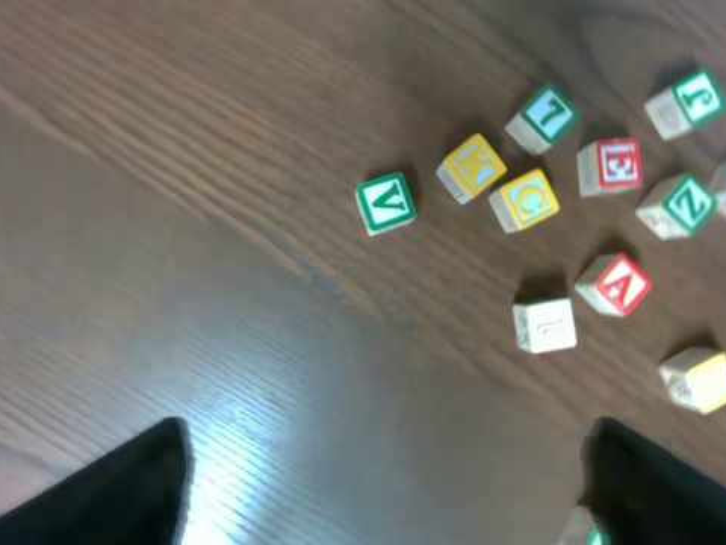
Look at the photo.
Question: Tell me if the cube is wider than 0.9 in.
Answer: Yep.

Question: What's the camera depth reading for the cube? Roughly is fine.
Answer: About 12 in.

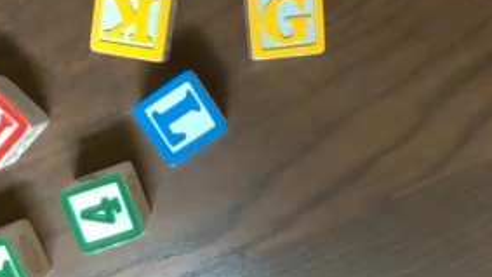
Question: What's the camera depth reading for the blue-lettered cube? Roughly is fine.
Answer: About 9 in.

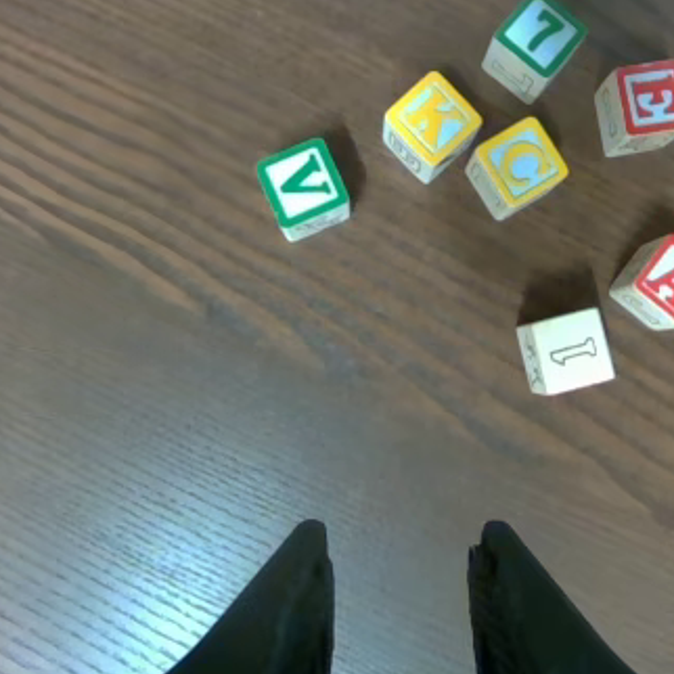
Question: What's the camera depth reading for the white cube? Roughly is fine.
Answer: About 11 in.

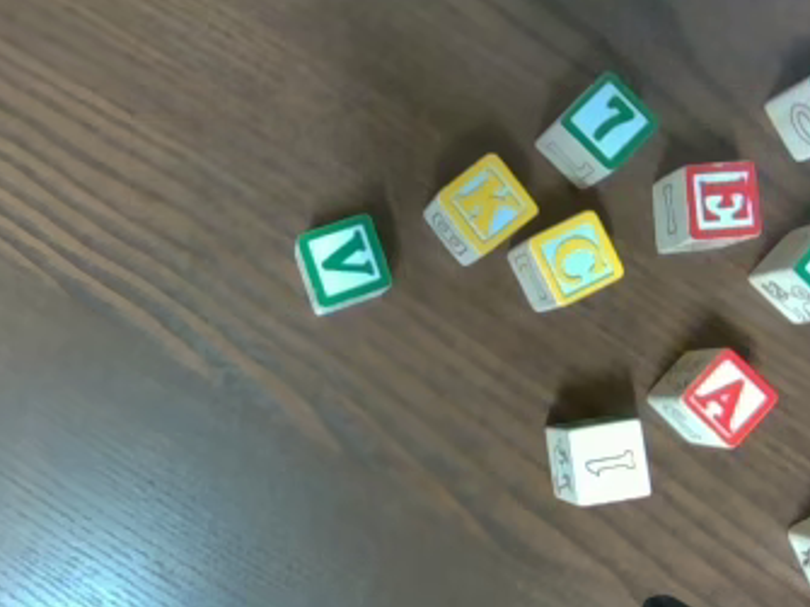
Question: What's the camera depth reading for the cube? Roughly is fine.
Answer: About 12 in.

